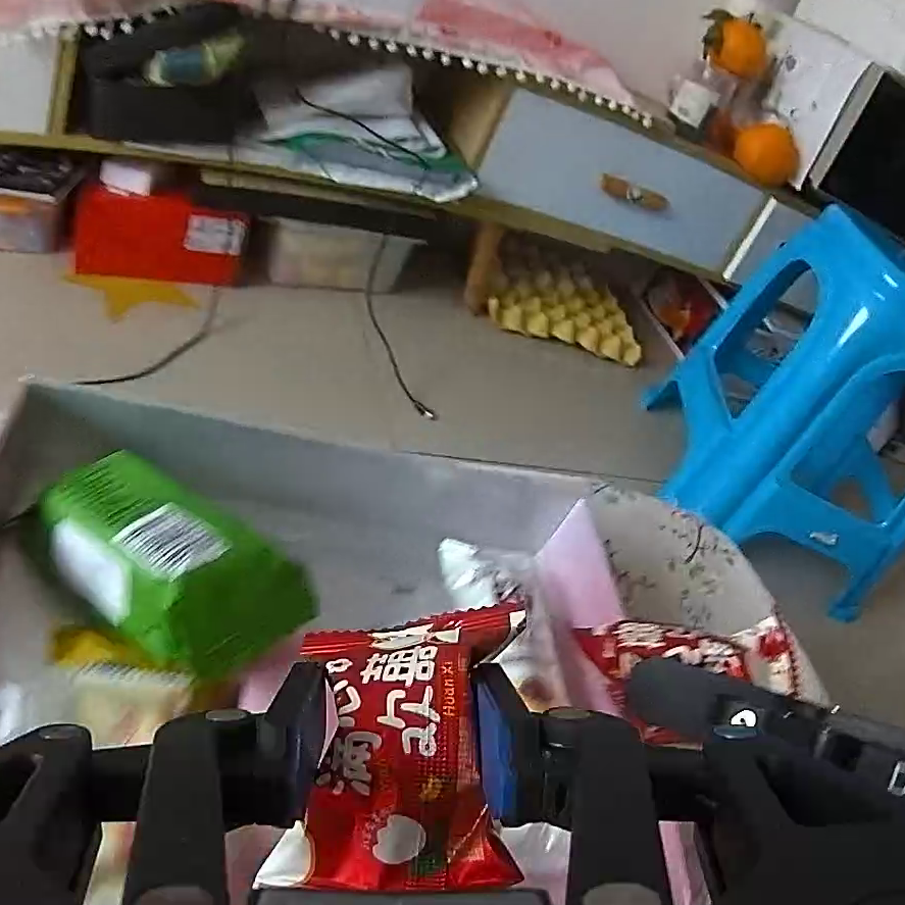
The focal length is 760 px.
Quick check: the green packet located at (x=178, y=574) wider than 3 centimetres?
yes

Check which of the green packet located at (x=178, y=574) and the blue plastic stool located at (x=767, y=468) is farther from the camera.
That would be the blue plastic stool.

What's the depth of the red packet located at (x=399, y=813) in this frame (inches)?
About 5.0 inches.

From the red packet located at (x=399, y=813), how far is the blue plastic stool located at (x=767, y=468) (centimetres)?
My estimate is 86.2 centimetres.

